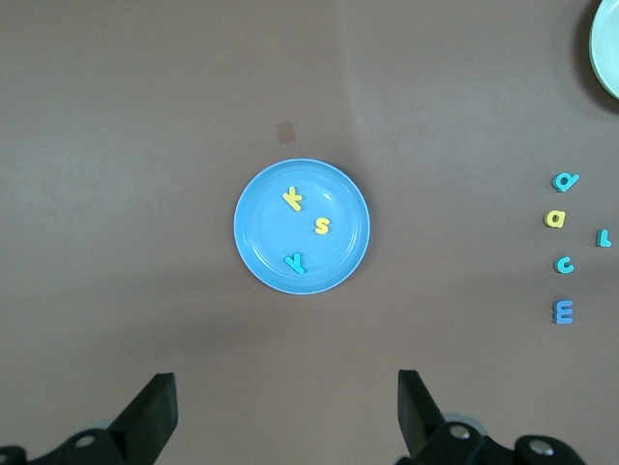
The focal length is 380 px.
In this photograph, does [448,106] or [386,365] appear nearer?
[448,106]

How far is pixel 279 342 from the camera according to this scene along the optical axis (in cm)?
58.8

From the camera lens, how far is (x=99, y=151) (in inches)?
22.09

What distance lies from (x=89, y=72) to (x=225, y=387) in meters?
0.52

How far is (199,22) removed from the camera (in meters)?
0.54

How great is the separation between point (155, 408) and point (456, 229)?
0.51 metres

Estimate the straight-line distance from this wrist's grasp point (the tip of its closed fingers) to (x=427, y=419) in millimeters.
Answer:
68

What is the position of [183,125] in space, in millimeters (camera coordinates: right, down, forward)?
(-192, -165, 553)

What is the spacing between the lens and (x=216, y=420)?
0.61 meters

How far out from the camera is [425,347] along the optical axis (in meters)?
0.58

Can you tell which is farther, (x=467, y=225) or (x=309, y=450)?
(x=309, y=450)

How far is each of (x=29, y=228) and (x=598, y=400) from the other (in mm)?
927

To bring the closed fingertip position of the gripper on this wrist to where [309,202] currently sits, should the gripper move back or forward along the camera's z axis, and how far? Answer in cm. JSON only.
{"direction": "forward", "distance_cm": 39.2}

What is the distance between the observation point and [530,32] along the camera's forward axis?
0.53 meters

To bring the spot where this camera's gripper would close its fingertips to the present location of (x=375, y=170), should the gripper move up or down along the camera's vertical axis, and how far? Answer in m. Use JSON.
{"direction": "up", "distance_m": 0.161}

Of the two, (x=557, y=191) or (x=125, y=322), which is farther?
(x=125, y=322)

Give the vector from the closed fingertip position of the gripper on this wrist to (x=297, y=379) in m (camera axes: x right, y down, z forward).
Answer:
(-0.014, 0.164, 0.429)

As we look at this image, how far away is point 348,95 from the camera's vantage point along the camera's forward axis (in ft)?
1.78

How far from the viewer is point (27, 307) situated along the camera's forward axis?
592 mm

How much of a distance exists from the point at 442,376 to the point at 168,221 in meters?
0.49

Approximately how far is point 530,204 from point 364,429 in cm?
43.3

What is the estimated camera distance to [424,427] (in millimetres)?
114

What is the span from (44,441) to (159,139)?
1.750 feet

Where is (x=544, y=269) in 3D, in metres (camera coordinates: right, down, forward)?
(0.350, 0.050, 0.563)

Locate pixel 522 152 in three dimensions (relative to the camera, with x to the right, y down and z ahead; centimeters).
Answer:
(30.8, -12.3, 54.5)
